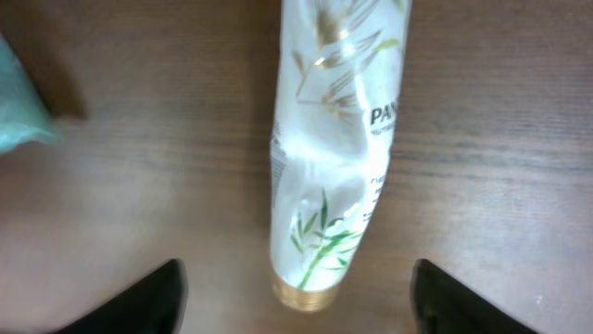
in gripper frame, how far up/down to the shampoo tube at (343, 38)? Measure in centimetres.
up 6.8
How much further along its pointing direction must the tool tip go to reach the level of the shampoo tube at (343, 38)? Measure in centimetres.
2.6
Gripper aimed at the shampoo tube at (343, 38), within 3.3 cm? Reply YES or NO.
NO
